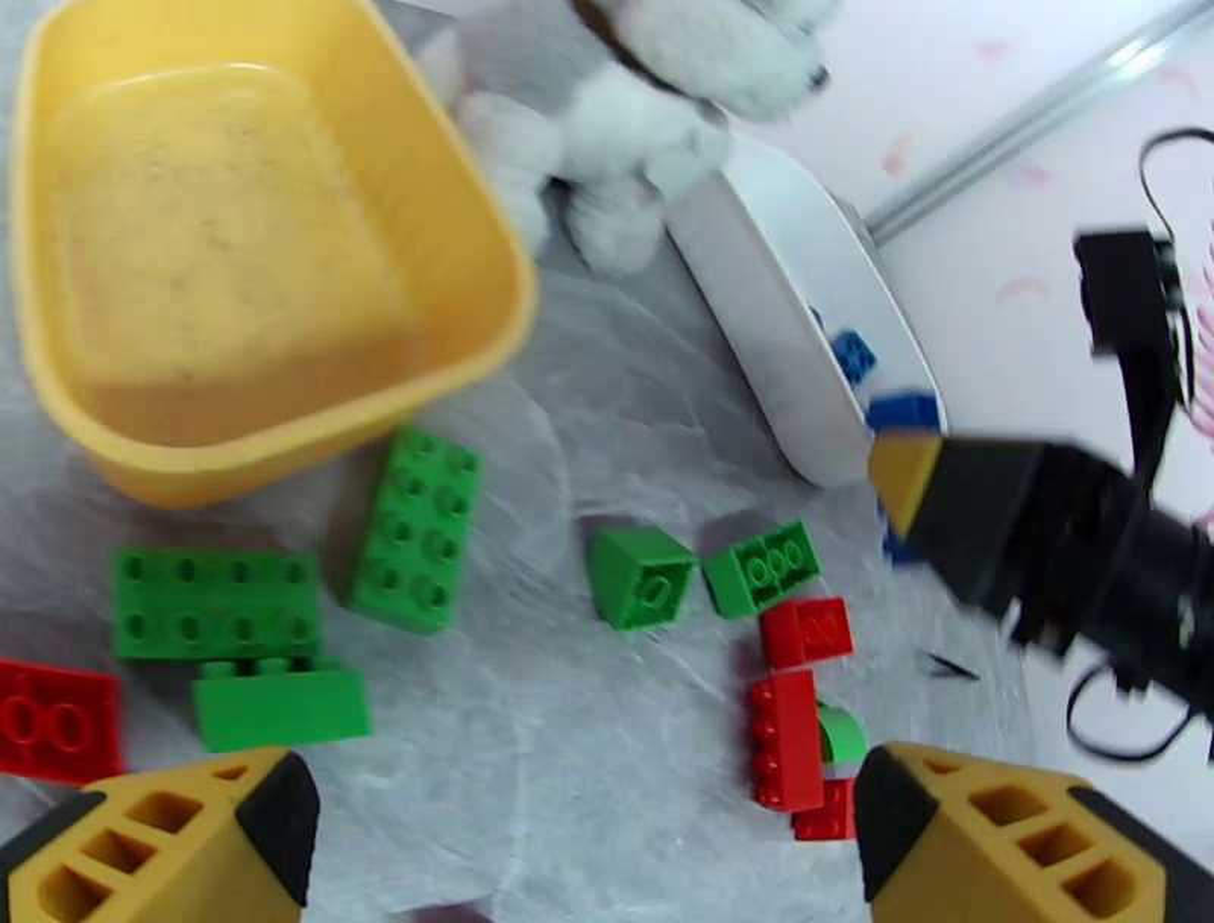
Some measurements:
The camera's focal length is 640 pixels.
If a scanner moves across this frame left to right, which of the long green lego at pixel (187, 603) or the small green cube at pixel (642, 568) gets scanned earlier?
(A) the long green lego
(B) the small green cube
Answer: (A) the long green lego
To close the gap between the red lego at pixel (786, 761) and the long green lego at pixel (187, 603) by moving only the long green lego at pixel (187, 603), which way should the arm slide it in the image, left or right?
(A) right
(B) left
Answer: (A) right
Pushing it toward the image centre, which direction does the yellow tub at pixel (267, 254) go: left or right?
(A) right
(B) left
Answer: (A) right
